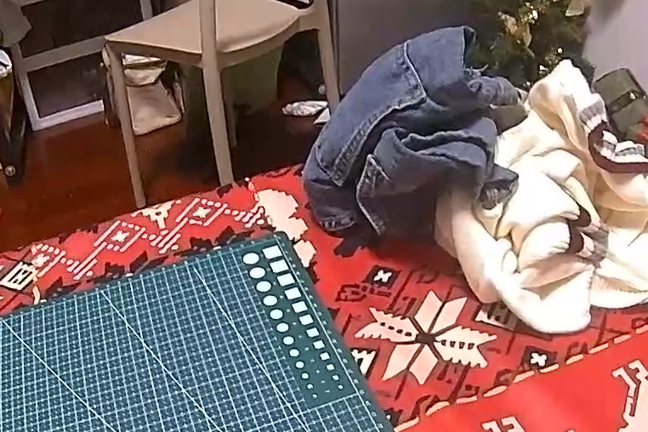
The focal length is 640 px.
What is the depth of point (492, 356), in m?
0.45
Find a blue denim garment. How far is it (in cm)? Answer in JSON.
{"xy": [414, 133], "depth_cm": 44.5}
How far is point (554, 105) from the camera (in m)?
0.49
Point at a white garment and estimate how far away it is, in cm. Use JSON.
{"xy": [584, 236], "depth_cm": 45.9}
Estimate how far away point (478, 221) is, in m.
0.46
